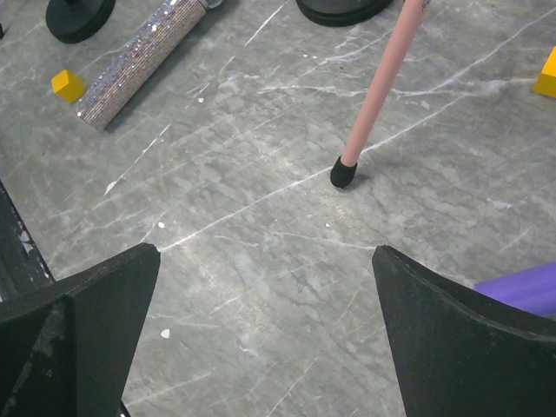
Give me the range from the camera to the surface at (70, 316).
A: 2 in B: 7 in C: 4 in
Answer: C: 4 in
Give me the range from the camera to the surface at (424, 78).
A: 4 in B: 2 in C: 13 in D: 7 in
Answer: C: 13 in
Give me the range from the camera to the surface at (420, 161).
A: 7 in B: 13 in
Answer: B: 13 in
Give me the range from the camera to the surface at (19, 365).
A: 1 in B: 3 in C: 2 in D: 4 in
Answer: B: 3 in
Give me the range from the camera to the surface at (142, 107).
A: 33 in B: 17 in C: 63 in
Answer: B: 17 in
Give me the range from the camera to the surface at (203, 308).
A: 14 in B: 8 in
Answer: A: 14 in
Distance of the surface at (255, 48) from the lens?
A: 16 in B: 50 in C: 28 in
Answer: A: 16 in
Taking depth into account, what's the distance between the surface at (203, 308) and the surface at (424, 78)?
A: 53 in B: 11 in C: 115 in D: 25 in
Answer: B: 11 in
